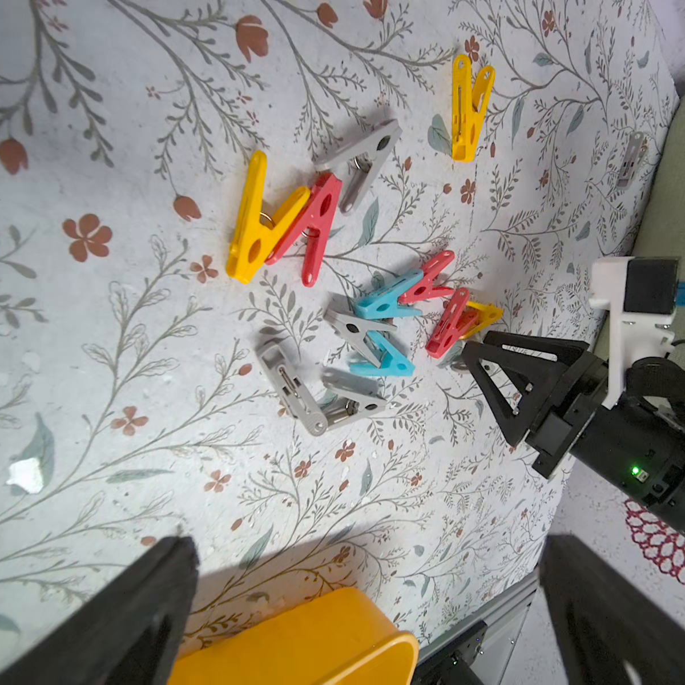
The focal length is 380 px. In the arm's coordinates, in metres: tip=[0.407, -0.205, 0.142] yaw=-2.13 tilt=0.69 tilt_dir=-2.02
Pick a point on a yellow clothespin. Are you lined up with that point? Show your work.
Yellow clothespin: at (254, 241)
Spot straight below the gripper: (204, 357)
Error right in the image: about 0.030 m
Error up in the image: about 0.052 m
Image right, in the arm's axes = (cos(yaw), sin(yaw)) = (cos(-2.13), sin(-2.13)) = (-0.531, -0.848)
Image up, in the arm's axes = (-sin(yaw), cos(yaw)) = (0.848, -0.531)
Move = error right * image right + error up * image up = 0.030 * (-0.531, -0.848) + 0.052 * (0.848, -0.531) = (0.028, -0.053) m
Target = tip + move = (0.407, -0.205) + (0.028, -0.053) = (0.435, -0.258) m
Distance to move = sqrt(0.028^2 + (-0.053)^2) = 0.060 m
Lined up (within 0.02 m)? 0.060 >= 0.02, so no
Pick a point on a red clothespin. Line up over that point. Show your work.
Red clothespin: at (315, 217)
Spot straight below the gripper: (204, 357)
Error right in the image: about 0.063 m
Error up in the image: about 0.060 m
Image right, in the arm's axes = (cos(yaw), sin(yaw)) = (cos(-2.13), sin(-2.13)) = (-0.531, -0.848)
Image up, in the arm's axes = (-sin(yaw), cos(yaw)) = (0.848, -0.531)
Move = error right * image right + error up * image up = 0.063 * (-0.531, -0.848) + 0.060 * (0.848, -0.531) = (0.017, -0.085) m
Target = tip + move = (0.407, -0.205) + (0.017, -0.085) = (0.424, -0.290) m
Distance to move = sqrt(0.017^2 + (-0.085)^2) = 0.087 m
Lined up already (within 0.02 m)? 0.087 >= 0.02, so no
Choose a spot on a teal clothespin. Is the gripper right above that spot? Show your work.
Teal clothespin: at (395, 365)
Spot straight below the gripper: (204, 357)
Error right in the image: about 0.120 m
Error up in the image: about -0.038 m
Image right, in the arm's axes = (cos(yaw), sin(yaw)) = (cos(-2.13), sin(-2.13)) = (-0.531, -0.848)
Image up, in the arm's axes = (-sin(yaw), cos(yaw)) = (0.848, -0.531)
Move = error right * image right + error up * image up = 0.120 * (-0.531, -0.848) + (-0.038) * (0.848, -0.531) = (-0.096, -0.082) m
Target = tip + move = (0.407, -0.205) + (-0.096, -0.082) = (0.311, -0.287) m
Distance to move = sqrt((-0.096)^2 + (-0.082)^2) = 0.126 m
Lined up (within 0.02 m)? 0.126 >= 0.02, so no
